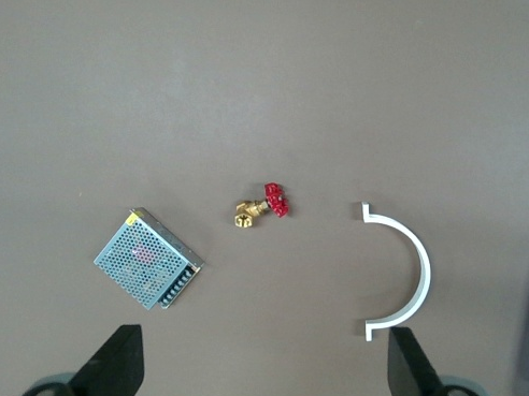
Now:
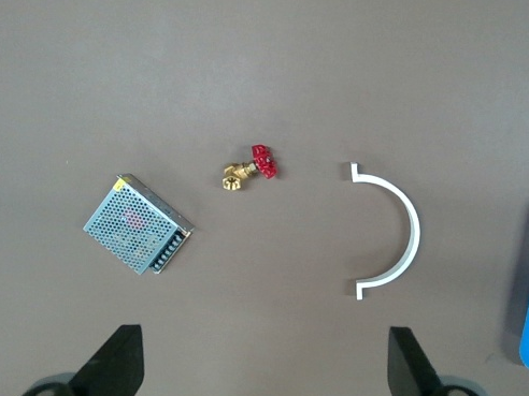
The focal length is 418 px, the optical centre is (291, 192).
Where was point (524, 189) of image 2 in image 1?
out of view
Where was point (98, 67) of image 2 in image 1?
[116, 102]
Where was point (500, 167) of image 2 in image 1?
[511, 211]
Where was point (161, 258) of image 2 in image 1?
[170, 293]
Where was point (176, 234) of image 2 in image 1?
[186, 269]
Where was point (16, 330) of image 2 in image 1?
[20, 361]
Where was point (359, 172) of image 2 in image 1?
[371, 212]
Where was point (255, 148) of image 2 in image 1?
[268, 187]
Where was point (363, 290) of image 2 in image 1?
[373, 331]
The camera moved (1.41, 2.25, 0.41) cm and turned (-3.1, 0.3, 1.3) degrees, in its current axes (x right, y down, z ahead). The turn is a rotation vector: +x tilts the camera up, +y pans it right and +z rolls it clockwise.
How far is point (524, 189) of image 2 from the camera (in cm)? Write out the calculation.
In image 1: out of view, so can't triangulate
Estimated depth ≈ 58.5 cm
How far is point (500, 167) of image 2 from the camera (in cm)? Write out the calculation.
In image 1: (511, 211)
Lens distortion: small
Without the rotation = (511, 211) rotated by (3.1, -0.3, -1.3) degrees = (508, 183)
Disparity in y = 183 - 167 = 16 px
Pixels from centre = 183 - 192 = -9 px
Depth = (focal length × move down - pixels from centre × move ahead) / disparity = (418 × 2.25 - (-9) × 0.41) / 16 = (940.5 - (-3.69)) / 16 = 944.19 / 16 = 59.0 cm
